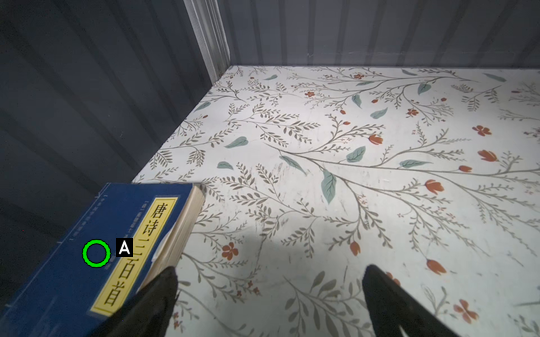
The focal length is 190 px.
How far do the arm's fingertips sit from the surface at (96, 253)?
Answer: The fingertips are 0.174 meters from the surface at (96, 253).
